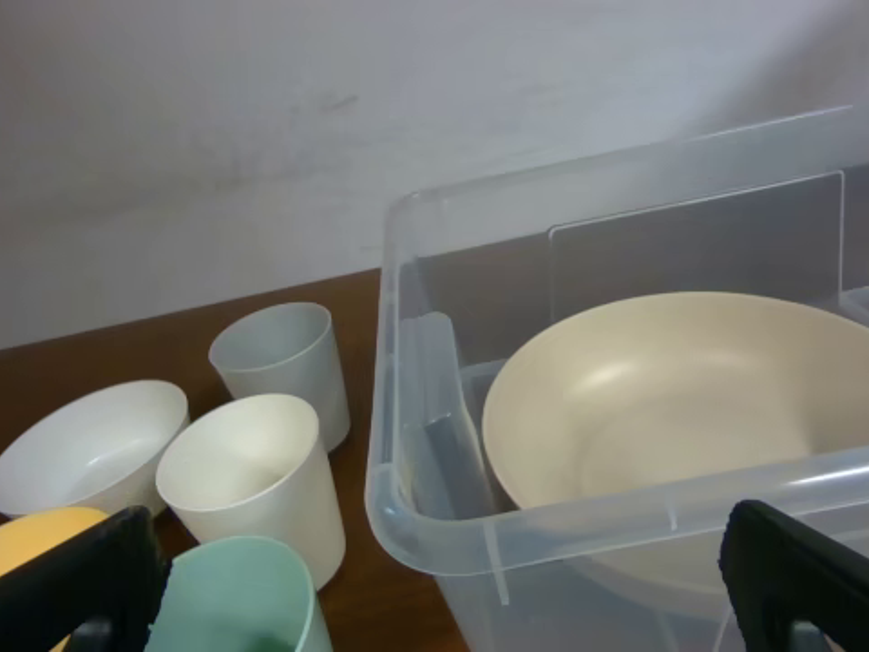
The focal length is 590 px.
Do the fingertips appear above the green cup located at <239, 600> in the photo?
Yes.

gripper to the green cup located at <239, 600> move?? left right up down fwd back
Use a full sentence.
The TCP reaches the green cup located at <239, 600> after a tool-frame translation of 8.2 centimeters left, 12.7 centimeters down and 9.0 centimeters forward.

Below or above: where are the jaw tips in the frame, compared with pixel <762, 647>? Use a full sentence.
In the frame, the jaw tips are above pixel <762, 647>.

